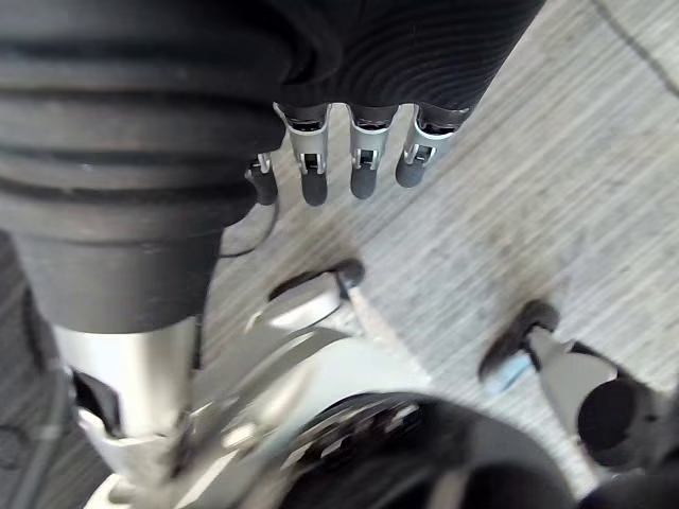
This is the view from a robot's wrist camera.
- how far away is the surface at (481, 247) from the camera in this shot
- 0.569 metres
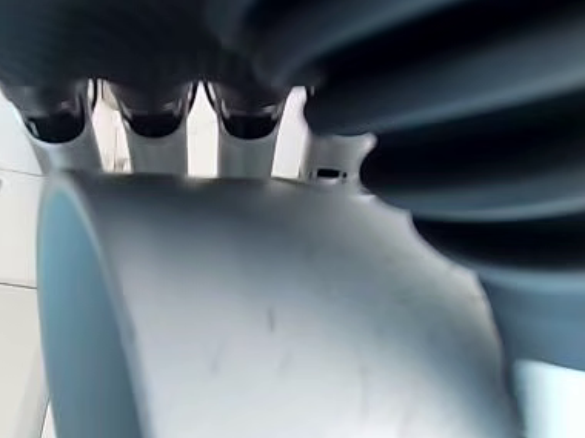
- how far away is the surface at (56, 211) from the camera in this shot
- 0.100 metres
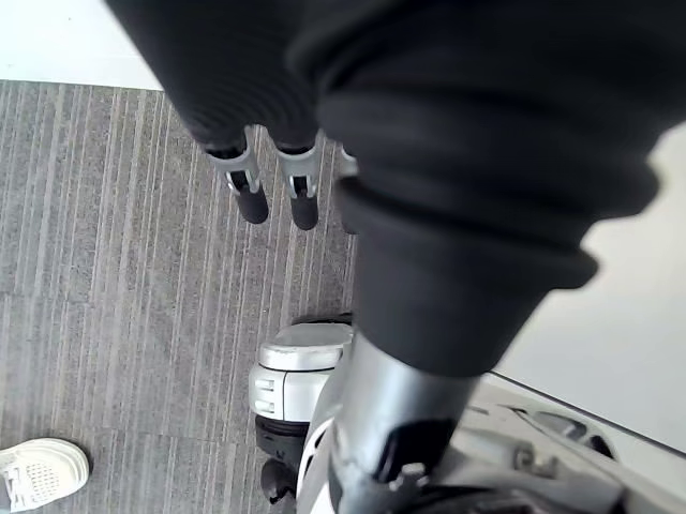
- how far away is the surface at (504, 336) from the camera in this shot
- 0.065 metres
